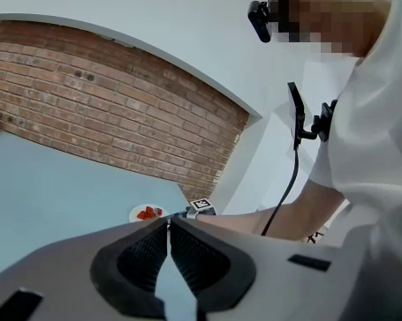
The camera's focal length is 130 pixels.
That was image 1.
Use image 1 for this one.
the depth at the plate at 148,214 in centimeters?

Close to 45.4 cm.

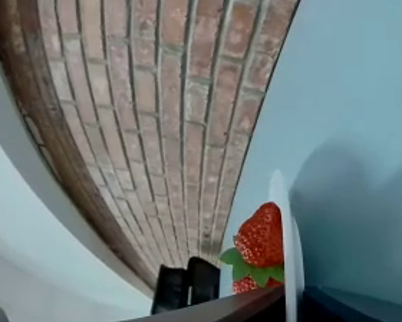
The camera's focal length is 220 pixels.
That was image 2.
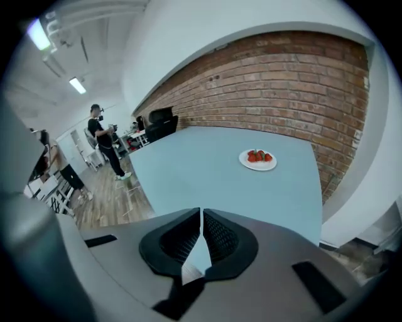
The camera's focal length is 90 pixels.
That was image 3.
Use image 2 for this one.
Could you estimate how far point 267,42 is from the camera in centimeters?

Roughly 36.6 cm.

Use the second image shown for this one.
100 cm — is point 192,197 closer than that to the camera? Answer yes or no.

yes

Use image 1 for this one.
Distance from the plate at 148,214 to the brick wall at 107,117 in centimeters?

I get 53.7 cm.

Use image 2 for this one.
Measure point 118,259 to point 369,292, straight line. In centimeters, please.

Roughly 161.5 cm in a straight line.

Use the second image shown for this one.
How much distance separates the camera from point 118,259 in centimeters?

Maybe 143.4 cm.

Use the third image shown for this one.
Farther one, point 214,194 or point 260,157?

Point 260,157 is further away.

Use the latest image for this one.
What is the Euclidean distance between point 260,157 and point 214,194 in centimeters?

My estimate is 22.9 cm.

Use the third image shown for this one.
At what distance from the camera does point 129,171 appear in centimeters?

Close to 199.9 cm.

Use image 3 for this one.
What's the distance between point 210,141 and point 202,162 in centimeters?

22.9 cm or so.

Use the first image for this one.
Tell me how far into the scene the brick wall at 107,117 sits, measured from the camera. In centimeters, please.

Around 56.0 cm.

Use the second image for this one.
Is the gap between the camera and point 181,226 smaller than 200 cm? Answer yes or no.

yes

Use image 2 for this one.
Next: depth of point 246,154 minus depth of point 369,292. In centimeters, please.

Roughly 53.0 cm.

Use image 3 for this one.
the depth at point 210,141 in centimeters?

Around 59.7 cm.

